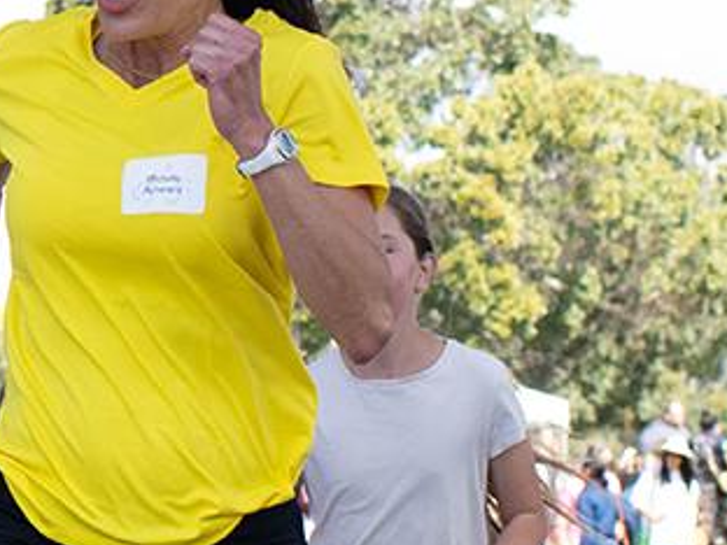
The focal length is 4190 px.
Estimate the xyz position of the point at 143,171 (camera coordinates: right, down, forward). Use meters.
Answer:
(-0.31, -0.14, 5.94)

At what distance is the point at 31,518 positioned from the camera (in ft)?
19.9

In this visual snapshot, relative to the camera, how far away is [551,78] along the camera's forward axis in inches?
2571

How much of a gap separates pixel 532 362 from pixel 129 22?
6127cm

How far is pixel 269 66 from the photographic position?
5.89m

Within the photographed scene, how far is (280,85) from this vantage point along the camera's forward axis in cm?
587

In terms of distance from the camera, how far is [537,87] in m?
64.7

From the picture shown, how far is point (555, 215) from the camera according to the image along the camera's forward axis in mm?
65441

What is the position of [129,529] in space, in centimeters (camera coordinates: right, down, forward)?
(-33, 37, 603)

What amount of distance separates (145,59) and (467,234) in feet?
193

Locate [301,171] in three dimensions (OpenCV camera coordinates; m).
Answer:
(-0.08, -0.14, 5.74)

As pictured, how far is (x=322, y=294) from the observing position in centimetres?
590

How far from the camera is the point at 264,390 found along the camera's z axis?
6.10 m

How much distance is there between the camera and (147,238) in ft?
19.5
